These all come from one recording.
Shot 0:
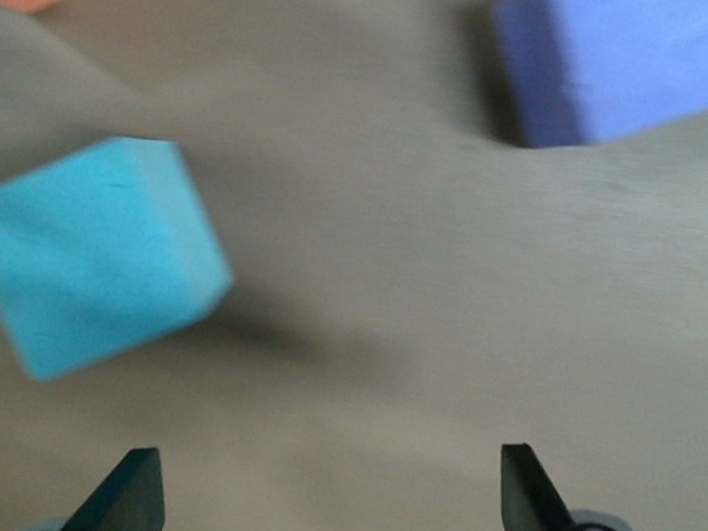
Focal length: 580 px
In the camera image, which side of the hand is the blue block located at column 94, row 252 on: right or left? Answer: left
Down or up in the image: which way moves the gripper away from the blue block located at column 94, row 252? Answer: down
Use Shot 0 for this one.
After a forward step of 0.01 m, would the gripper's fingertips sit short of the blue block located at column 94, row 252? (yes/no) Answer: yes
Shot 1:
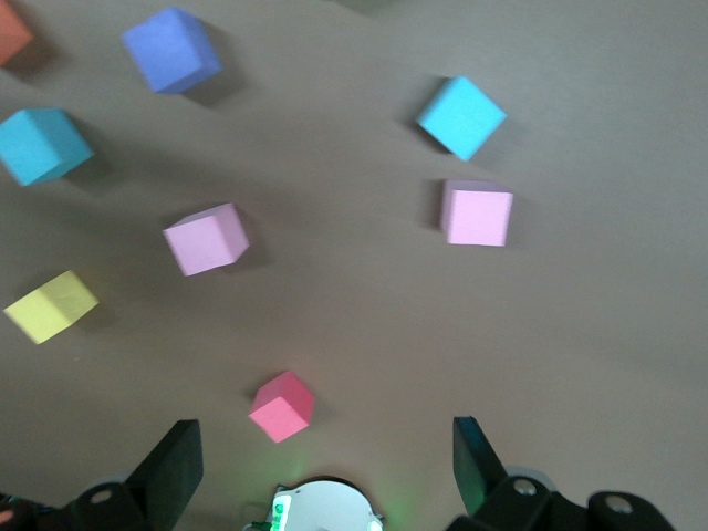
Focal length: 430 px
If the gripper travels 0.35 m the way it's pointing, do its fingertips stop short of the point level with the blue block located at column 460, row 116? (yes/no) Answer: no
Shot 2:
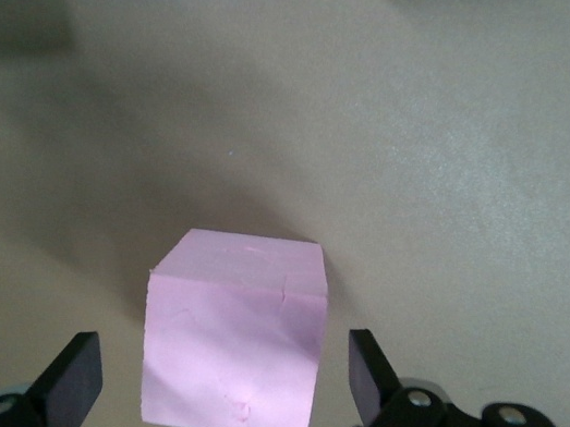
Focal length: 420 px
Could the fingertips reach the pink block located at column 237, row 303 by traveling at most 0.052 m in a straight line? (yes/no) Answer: yes
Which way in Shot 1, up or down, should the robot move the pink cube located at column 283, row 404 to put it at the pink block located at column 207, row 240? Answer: up
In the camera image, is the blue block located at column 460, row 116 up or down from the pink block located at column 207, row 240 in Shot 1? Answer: up
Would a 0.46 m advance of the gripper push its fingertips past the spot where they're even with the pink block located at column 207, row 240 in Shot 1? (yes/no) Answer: yes
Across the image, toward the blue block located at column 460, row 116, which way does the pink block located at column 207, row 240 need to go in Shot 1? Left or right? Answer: right
